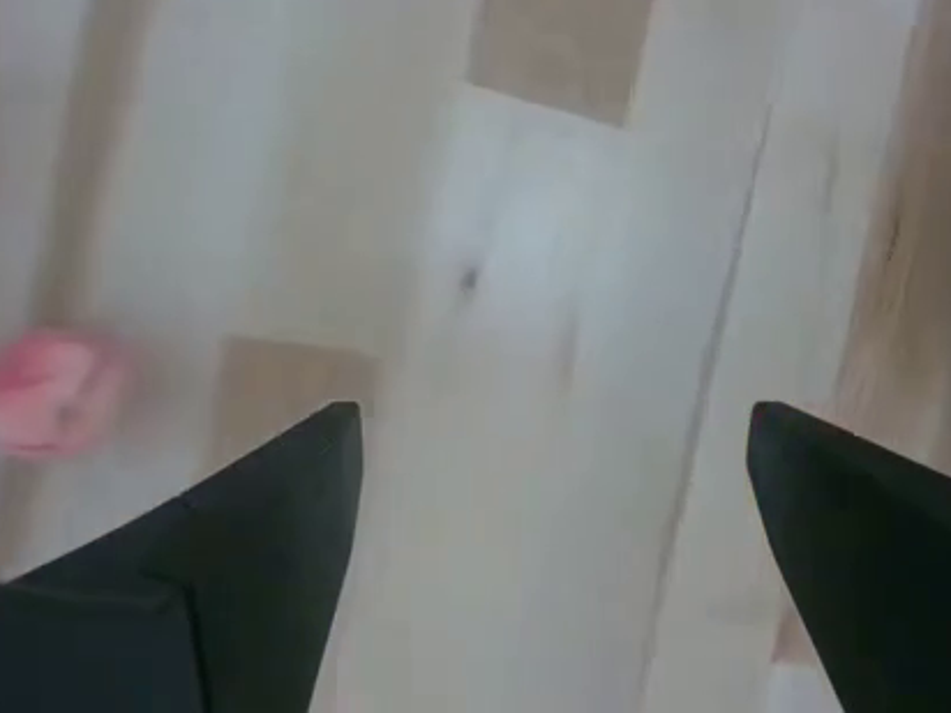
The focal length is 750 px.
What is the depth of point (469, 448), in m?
0.200
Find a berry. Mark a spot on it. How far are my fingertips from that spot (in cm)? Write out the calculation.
Where the fingertips would meet: pixel (561, 430), depth ≈ 10.9 cm
Berry: pixel (47, 391), depth ≈ 14.9 cm
Ahead = object depth - fingertip depth = 14.9 - 10.9 = 4.0 cm
Right of the fingertips ≈ -9.8 cm
Down from the fingertips ≈ -0.1 cm
Total distance = √(ahead² + right² + down²) = √(4.0² + (-9.8)² + (-0.1)²) = 10.6 cm
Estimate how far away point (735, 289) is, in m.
0.218
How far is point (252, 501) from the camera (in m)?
0.073
